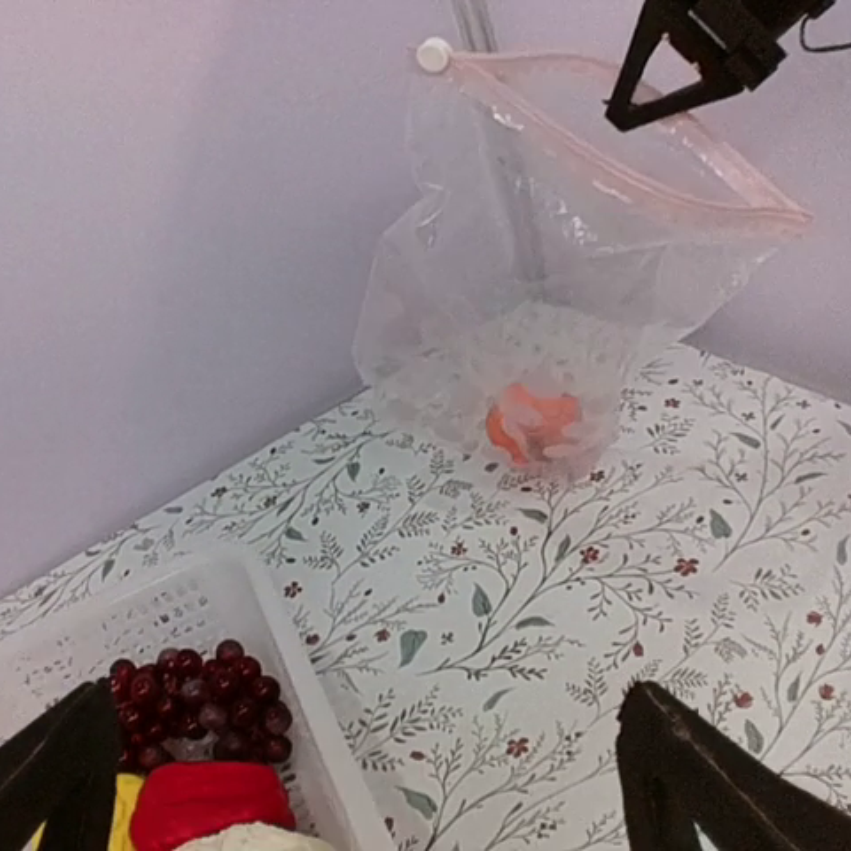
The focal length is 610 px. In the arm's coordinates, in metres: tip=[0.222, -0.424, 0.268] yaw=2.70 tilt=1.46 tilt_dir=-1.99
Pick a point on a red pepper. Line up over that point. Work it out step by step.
Red pepper: pixel (188, 802)
Going straight down, the gripper lands: below the picture
Offset right in the picture ≈ -0.153 m
Offset up in the picture ≈ 0.070 m
Picture right, in the arm's axes = (cos(yaw), sin(yaw)) = (cos(2.70), sin(2.70)) = (-0.904, 0.427)
Picture up, in the arm's axes = (-sin(yaw), cos(yaw)) = (-0.427, -0.904)
Move = offset right * picture right + offset up * picture up = -0.153 * (-0.904, 0.427) + 0.070 * (-0.427, -0.904) = (0.108, -0.129) m
New position = tip + move = (0.222, -0.424) + (0.108, -0.129) = (0.330, -0.553) m
Distance to move = sqrt(0.108^2 + (-0.129)^2) = 0.168 m
Lined up already (within 0.02 m)? 0.168 >= 0.02, so no
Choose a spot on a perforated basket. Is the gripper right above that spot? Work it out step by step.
Perforated basket: pixel (204, 598)
Going straight down, the gripper lands: below the picture
Offset right in the picture ≈ -0.168 m
Offset up in the picture ≈ 0.222 m
Picture right, in the arm's axes = (cos(yaw), sin(yaw)) = (cos(2.70), sin(2.70)) = (-0.904, 0.427)
Picture up, in the arm's axes = (-sin(yaw), cos(yaw)) = (-0.427, -0.904)
Move = offset right * picture right + offset up * picture up = -0.168 * (-0.904, 0.427) + 0.222 * (-0.427, -0.904) = (0.057, -0.272) m
New position = tip + move = (0.222, -0.424) + (0.057, -0.272) = (0.279, -0.696) m
Distance to move = sqrt(0.057^2 + (-0.272)^2) = 0.278 m
Lined up (within 0.02 m)? 0.278 >= 0.02, so no
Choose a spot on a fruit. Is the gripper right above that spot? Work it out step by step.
Fruit: pixel (227, 651)
Going straight down, the gripper lands: below the picture
Offset right in the picture ≈ -0.156 m
Offset up in the picture ≈ 0.193 m
Picture right, in the arm's axes = (cos(yaw), sin(yaw)) = (cos(2.70), sin(2.70)) = (-0.904, 0.427)
Picture up, in the arm's axes = (-sin(yaw), cos(yaw)) = (-0.427, -0.904)
Move = offset right * picture right + offset up * picture up = -0.156 * (-0.904, 0.427) + 0.193 * (-0.427, -0.904) = (0.059, -0.241) m
New position = tip + move = (0.222, -0.424) + (0.059, -0.241) = (0.281, -0.665) m
Distance to move = sqrt(0.059^2 + (-0.241)^2) = 0.248 m
Lined up (within 0.02 m)? 0.248 >= 0.02, so no
